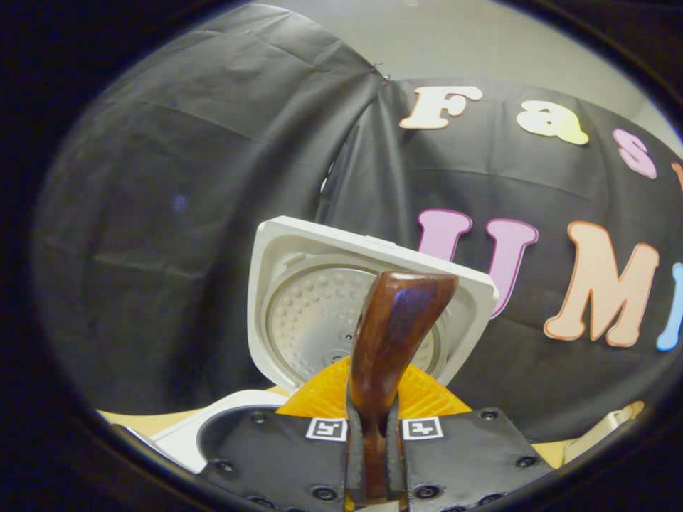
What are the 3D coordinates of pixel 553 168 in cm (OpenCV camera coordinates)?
(56.2, -28.5, 37.3)

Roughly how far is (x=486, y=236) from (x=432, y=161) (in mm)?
306

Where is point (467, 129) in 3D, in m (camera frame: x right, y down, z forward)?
(0.381, -0.467, 0.540)

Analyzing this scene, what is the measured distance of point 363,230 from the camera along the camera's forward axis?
64.7 cm

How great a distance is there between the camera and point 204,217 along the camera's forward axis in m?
0.545

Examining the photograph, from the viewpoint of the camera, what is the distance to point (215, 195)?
54.7cm

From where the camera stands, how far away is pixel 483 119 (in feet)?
1.684

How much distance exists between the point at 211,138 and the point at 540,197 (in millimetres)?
874

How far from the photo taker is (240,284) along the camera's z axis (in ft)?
2.007

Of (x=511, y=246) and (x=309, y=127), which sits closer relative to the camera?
(x=511, y=246)

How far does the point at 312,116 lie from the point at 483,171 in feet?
1.729

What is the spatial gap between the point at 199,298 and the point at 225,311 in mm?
94

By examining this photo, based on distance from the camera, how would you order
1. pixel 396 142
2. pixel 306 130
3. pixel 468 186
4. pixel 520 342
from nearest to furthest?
pixel 520 342
pixel 468 186
pixel 306 130
pixel 396 142

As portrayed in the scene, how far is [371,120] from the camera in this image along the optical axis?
699 millimetres

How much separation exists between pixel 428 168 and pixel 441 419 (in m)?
0.690

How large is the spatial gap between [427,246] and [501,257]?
0.642 ft

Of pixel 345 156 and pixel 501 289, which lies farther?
pixel 345 156

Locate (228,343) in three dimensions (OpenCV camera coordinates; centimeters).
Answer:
(-35.6, 29.5, 59.4)

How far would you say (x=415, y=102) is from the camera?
66.4cm

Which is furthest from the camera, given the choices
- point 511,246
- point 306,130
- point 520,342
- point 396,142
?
point 396,142

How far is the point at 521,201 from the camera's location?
422mm

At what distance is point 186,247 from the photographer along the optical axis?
52.4 cm

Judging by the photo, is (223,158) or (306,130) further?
(306,130)
